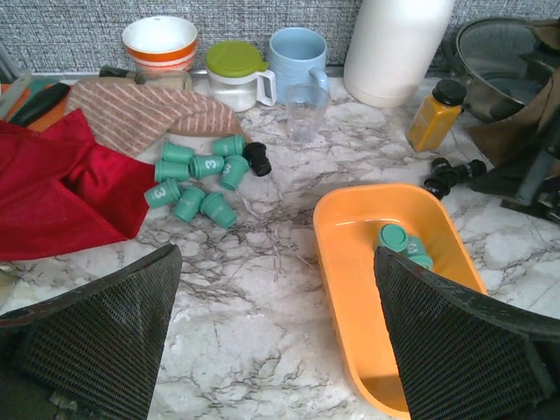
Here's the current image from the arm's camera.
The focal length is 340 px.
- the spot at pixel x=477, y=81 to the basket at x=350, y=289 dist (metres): 0.40
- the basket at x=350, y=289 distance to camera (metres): 0.41
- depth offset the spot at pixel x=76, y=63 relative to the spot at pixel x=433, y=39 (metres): 0.11
